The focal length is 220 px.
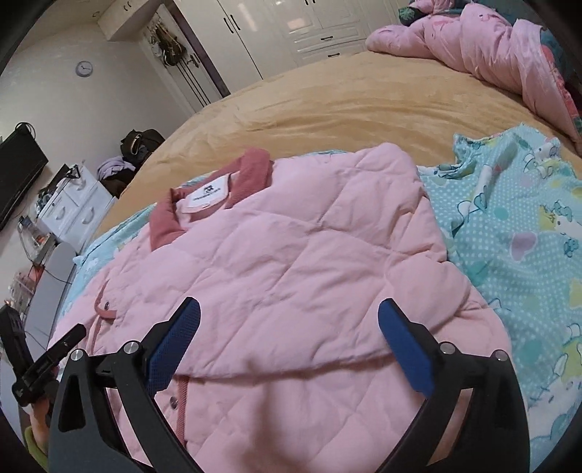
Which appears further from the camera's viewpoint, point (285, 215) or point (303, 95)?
point (303, 95)

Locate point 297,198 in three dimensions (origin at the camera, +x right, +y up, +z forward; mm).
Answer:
(7, 38, 207)

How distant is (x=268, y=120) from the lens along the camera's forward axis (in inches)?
20.97

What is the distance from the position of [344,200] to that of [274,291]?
9.4 cm

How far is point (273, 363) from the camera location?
139mm

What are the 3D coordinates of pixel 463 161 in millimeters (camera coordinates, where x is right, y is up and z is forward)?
(203, 89, 189)

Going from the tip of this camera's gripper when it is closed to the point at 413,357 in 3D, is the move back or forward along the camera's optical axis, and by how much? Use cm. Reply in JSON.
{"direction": "back", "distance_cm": 5.9}

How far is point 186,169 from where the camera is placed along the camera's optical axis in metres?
0.543

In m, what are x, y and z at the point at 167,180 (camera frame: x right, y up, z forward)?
(-0.354, 0.169, 0.564)

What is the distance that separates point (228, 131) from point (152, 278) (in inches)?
21.60

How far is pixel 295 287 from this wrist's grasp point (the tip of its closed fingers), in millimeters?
29

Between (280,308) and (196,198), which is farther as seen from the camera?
(196,198)

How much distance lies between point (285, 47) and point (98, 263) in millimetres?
2360

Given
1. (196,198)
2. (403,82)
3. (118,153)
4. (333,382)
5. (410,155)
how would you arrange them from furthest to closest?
1. (118,153)
2. (403,82)
3. (196,198)
4. (410,155)
5. (333,382)

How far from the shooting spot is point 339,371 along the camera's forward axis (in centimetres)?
12.5

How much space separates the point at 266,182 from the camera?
29.5 cm

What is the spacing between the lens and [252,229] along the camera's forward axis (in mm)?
204

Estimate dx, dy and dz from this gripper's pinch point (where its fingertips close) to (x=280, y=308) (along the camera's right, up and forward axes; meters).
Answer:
(-0.008, -0.013, 0.024)

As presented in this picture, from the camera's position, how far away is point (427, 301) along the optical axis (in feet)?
0.389

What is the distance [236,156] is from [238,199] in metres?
0.216

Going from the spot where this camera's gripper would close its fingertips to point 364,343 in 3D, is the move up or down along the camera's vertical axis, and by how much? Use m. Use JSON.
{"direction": "down", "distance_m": 0.027}

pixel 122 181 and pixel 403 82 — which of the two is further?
pixel 122 181

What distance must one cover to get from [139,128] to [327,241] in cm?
279.4

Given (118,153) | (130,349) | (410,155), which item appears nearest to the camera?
(130,349)

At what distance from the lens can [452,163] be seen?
219mm

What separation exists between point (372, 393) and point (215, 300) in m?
0.141

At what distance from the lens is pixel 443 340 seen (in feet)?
0.348
